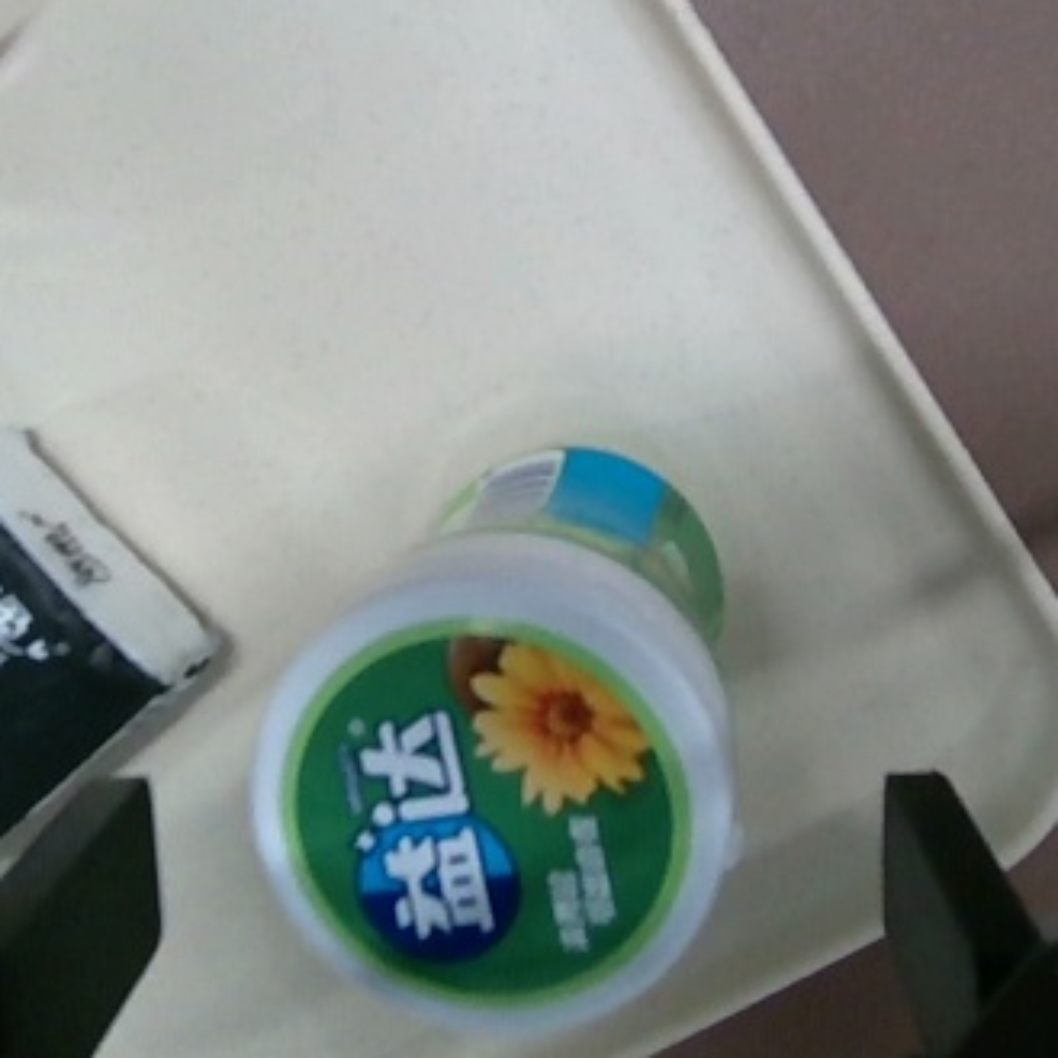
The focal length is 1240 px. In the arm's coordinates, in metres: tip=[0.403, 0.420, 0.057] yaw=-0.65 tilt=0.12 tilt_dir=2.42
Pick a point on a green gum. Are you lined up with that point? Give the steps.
Green gum: pixel (503, 802)
Spot straight below the gripper: (531, 787)
Error right in the picture: about 0.001 m
Error up in the picture: about 0.007 m
Picture right, in the arm's axes = (cos(yaw), sin(yaw)) = (cos(-0.65), sin(-0.65)) = (0.796, -0.605)
Picture up, in the arm's axes = (-sin(yaw), cos(yaw)) = (0.605, 0.796)
Move = error right * picture right + error up * picture up = 0.001 * (0.796, -0.605) + 0.007 * (0.605, 0.796) = (0.005, 0.005) m
Target = tip + move = (0.403, 0.420) + (0.005, 0.005) = (0.408, 0.425) m
Length of the move = sqrt(0.005^2 + 0.005^2) = 0.007 m
Lined up (within 0.02 m)? 0.007 < 0.02, so yes
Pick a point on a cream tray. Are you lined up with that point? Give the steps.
Cream tray: pixel (374, 168)
Spot straight below the gripper: (531, 787)
Error right in the picture: about -0.036 m
Error up in the picture: about 0.079 m
Picture right, in the arm's axes = (cos(yaw), sin(yaw)) = (cos(-0.65), sin(-0.65)) = (0.796, -0.605)
Picture up, in the arm's axes = (-sin(yaw), cos(yaw)) = (0.605, 0.796)
Move = error right * picture right + error up * picture up = -0.036 * (0.796, -0.605) + 0.079 * (0.605, 0.796) = (0.019, 0.085) m
Target = tip + move = (0.403, 0.420) + (0.019, 0.085) = (0.422, 0.505) m
Length of the move = sqrt(0.019^2 + 0.085^2) = 0.087 m
Lined up (within 0.02 m)? 0.087 >= 0.02, so no
